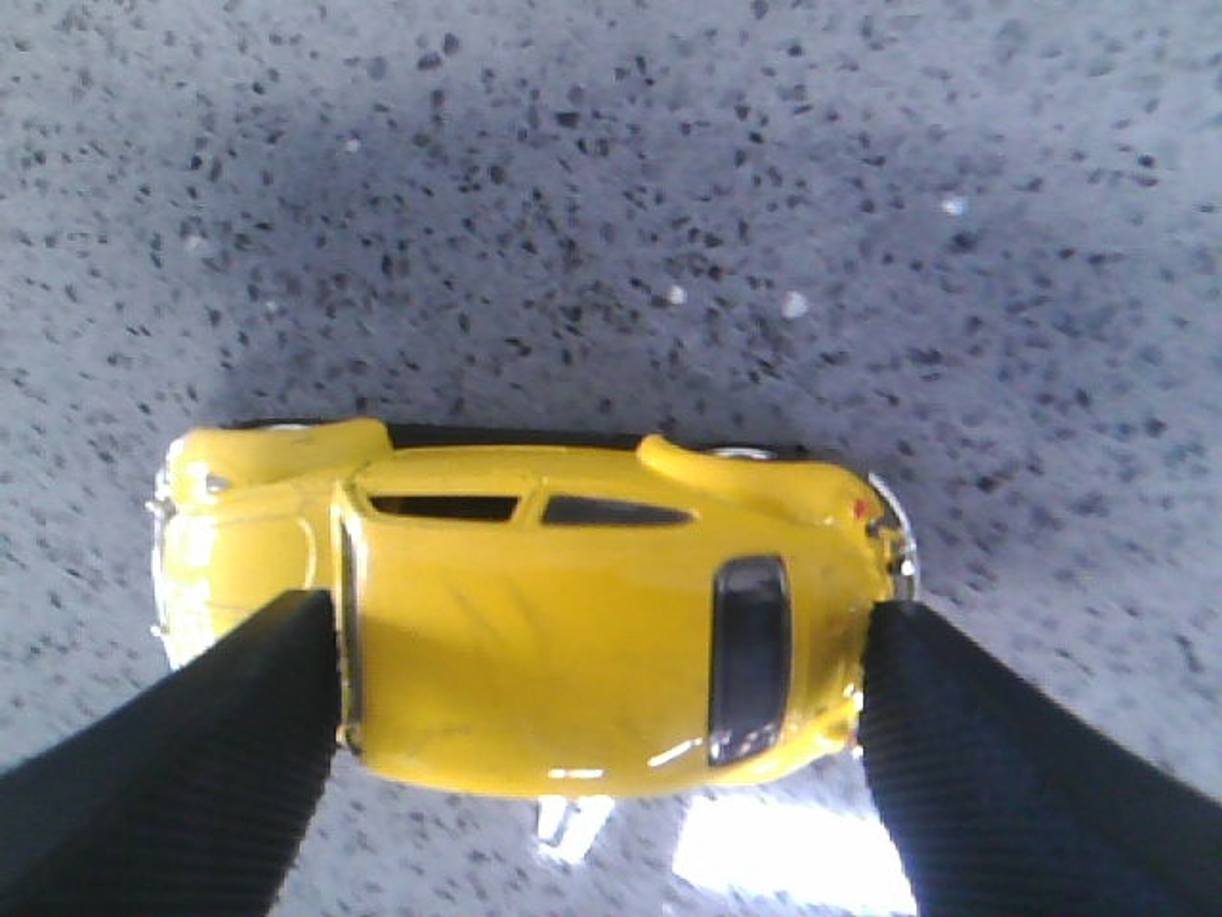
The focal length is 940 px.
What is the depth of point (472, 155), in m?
0.147
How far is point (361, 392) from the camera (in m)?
0.155
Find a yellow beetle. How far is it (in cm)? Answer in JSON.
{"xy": [631, 616], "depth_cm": 10.7}
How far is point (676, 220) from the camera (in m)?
0.144
